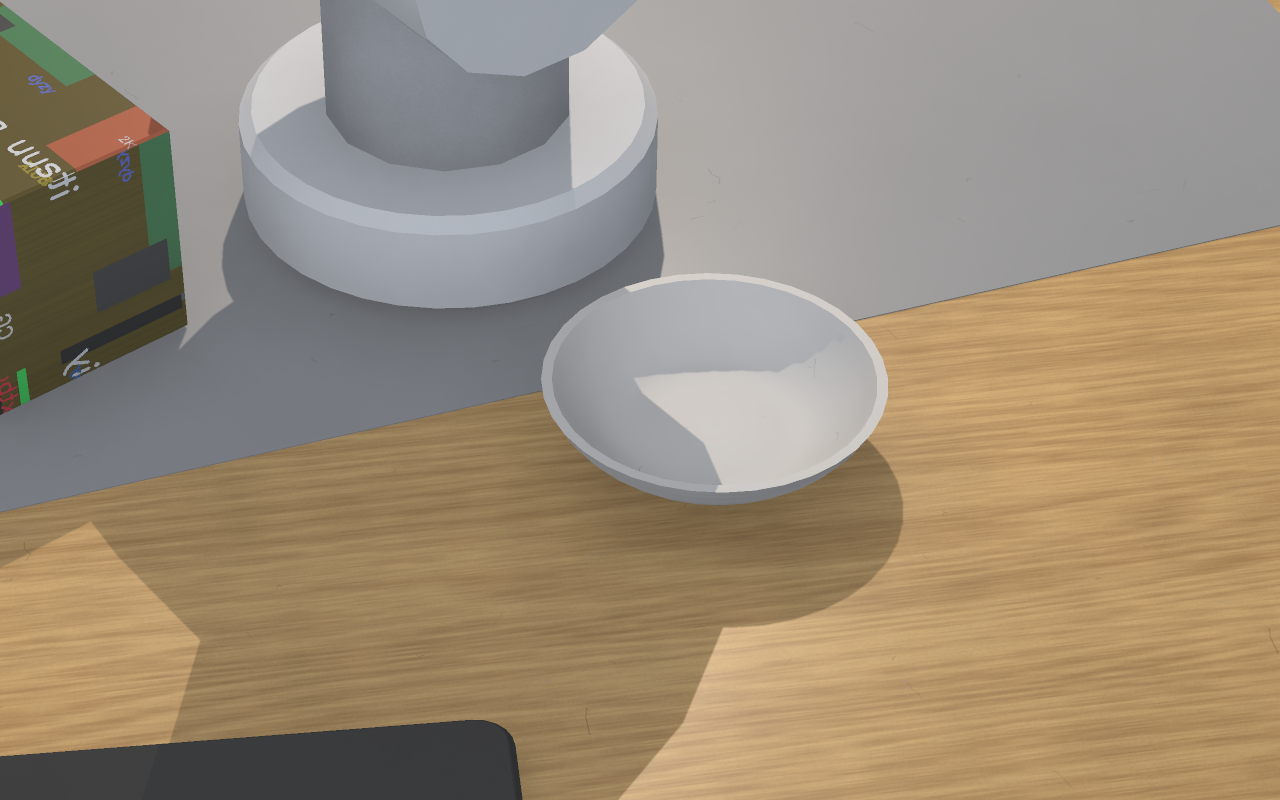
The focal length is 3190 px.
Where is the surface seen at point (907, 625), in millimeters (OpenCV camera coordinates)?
(71, 60, 851)

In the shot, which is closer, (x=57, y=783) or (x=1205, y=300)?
(x=57, y=783)

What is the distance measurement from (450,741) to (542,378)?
0.425 feet

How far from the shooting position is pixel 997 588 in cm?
86.3

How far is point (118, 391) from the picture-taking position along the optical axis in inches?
36.25

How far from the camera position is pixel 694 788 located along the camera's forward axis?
804 mm

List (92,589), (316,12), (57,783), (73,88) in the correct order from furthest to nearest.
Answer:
(316,12) > (73,88) > (92,589) > (57,783)

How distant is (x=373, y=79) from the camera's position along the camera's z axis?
0.934m

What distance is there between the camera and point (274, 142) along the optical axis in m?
0.957

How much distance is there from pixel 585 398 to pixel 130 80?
23.0 centimetres

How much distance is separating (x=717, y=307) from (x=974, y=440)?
0.085 metres

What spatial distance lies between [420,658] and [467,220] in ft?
0.497

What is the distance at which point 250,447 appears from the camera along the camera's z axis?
35.53 inches

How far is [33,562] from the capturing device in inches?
34.04

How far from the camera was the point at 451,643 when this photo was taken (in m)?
0.843

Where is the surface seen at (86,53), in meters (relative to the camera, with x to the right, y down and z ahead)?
(-0.183, -0.115, 1.056)

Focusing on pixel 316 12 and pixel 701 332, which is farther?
pixel 316 12

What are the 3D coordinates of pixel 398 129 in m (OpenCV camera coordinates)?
(-0.071, -0.080, 0.941)

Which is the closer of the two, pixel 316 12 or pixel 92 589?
pixel 92 589

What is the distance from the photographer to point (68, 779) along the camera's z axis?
791 mm

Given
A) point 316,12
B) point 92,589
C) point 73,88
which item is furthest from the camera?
point 316,12

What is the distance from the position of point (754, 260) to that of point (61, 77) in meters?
0.215

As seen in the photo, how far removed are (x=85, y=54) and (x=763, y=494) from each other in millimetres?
322
